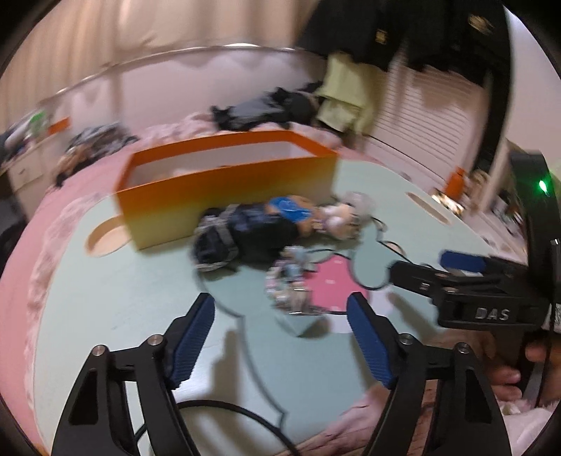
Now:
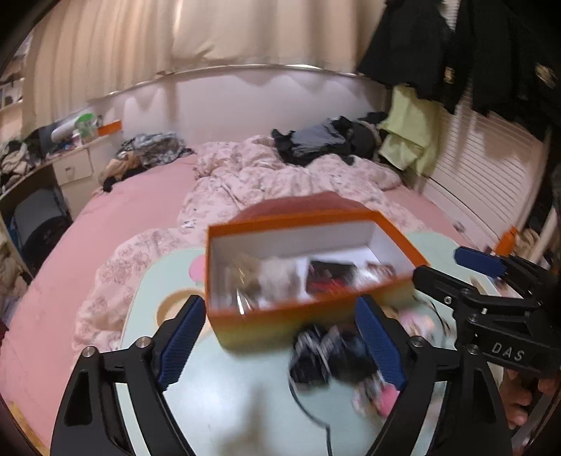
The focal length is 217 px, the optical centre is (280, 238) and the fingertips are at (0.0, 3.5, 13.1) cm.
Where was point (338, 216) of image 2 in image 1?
[250, 135]
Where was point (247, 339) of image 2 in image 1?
[157, 232]
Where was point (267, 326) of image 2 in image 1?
[175, 211]
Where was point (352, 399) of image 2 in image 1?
[266, 286]
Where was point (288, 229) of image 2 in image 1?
[203, 149]
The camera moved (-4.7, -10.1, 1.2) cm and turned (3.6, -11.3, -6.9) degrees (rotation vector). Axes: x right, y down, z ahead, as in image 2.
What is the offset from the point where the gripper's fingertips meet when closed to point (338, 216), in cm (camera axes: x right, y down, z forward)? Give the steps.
Same point in image 1: (250, 135)
Lens distortion: too large to triangulate
Depth ~ 28.7 cm
Right of the camera ~ 7.9 cm
Down from the camera ~ -3.0 cm
From the fingertips = (right, down, depth) - fingertips = (7.9, -3.0, 28.7) - (0.0, 3.5, 13.1) = (7.9, -6.5, 15.6) cm
Is that point where the fingertips would close? no
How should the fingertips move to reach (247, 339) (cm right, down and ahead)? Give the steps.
Same point in image 1: (157, 232)
Lens distortion: too large to triangulate
Depth ~ 19.0 cm
Right of the camera ~ -3.2 cm
Down from the camera ~ 9.6 cm
From the fingertips = (right, down, depth) - fingertips = (-3.2, 9.6, 19.0) - (0.0, 3.5, 13.1) = (-3.2, 6.1, 5.9) cm
Is that point where the fingertips would close? no
